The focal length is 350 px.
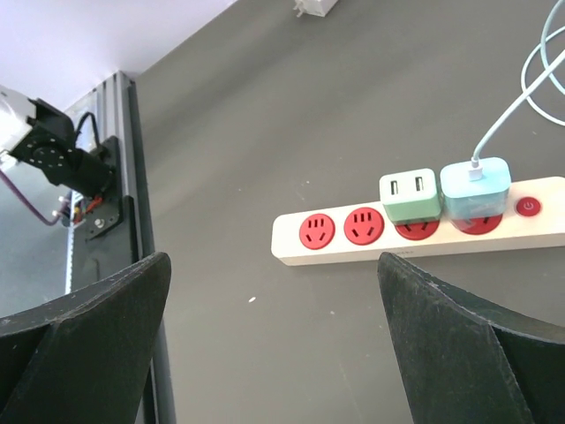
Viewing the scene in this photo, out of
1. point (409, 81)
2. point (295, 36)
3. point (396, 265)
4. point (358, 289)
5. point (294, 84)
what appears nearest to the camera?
point (396, 265)

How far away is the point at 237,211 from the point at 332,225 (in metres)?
0.144

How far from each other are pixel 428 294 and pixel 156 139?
0.555m

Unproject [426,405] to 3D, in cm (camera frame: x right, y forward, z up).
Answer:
(4.3, 10.1, -5.6)

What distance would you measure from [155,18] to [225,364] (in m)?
0.669

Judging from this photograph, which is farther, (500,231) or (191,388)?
(191,388)

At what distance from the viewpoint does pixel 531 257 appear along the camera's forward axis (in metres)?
0.268

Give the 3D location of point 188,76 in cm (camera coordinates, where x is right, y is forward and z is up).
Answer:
(-16.6, 60.8, 24.5)

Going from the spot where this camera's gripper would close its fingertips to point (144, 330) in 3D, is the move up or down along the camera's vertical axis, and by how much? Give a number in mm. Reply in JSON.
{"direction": "down", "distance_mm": 20}

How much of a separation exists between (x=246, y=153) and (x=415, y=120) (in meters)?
0.212

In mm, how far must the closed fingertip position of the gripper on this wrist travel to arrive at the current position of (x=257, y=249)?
242

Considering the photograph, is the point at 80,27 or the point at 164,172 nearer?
the point at 164,172

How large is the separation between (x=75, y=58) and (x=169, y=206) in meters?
0.459

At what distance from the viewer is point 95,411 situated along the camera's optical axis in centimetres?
8.9

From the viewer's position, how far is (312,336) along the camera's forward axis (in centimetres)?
32.1

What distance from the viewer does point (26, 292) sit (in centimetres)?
55.7

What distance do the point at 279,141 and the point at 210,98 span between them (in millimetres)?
180

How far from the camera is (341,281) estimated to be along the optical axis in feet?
1.083

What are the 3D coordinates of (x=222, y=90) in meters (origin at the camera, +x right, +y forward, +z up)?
(-0.094, 0.543, 0.196)

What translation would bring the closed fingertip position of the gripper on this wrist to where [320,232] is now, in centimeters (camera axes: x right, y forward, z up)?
(3.9, 17.7, 0.3)

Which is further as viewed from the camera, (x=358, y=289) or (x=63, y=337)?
(x=358, y=289)

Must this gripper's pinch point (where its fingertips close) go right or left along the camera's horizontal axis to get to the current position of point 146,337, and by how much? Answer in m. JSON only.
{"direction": "left", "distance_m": 0.045}

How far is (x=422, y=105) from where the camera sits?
1.206ft

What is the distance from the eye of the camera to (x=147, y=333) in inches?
4.87

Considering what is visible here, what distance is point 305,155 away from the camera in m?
0.412

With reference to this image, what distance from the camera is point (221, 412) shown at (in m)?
0.331

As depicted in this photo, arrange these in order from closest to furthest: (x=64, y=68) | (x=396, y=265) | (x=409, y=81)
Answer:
(x=396, y=265) < (x=409, y=81) < (x=64, y=68)
